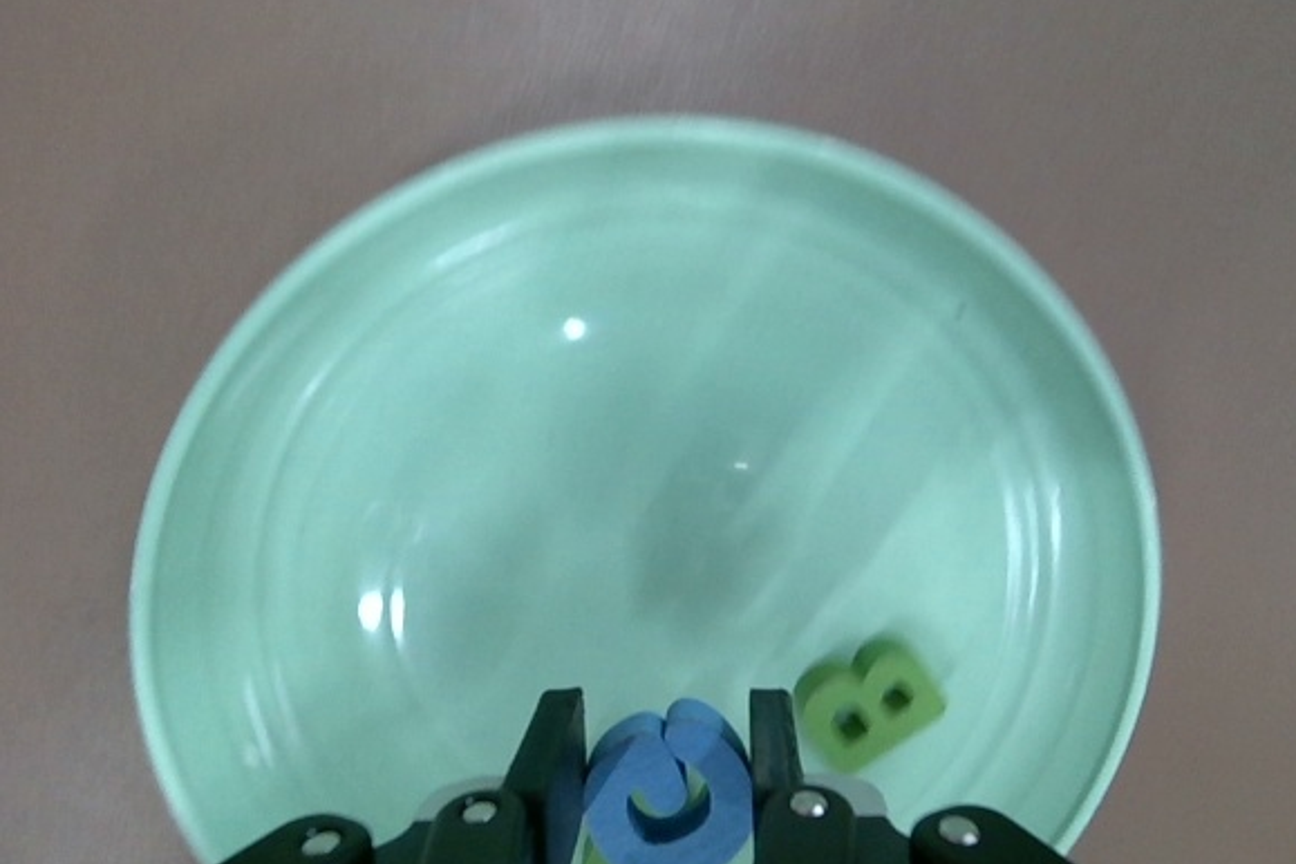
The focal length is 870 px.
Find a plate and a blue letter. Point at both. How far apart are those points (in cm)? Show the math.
Plate: pixel (562, 462), depth ≈ 18.1 cm
Blue letter: pixel (665, 793), depth ≈ 14.3 cm
Gap across the image ≈ 5.8 cm
Depth gap = 18.1 − 14.3 = 3.8 cm
Total distance = √(gap across the image² + depth gap²) = √(5.8² + 3.8²) = 6.9 cm
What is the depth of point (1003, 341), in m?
0.17
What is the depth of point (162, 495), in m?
0.15
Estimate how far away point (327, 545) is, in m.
0.17
